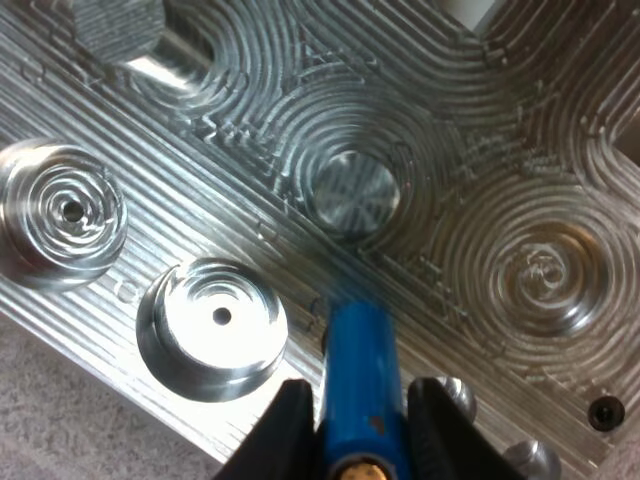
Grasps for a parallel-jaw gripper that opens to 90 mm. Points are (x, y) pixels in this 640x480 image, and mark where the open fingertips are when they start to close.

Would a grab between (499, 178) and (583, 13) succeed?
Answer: No

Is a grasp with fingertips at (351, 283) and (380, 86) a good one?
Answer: Yes

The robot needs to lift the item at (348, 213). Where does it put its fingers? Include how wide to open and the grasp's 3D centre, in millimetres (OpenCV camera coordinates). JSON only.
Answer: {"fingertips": [[292, 242], [406, 130]], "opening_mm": 39, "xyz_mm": [5, -15, 149]}

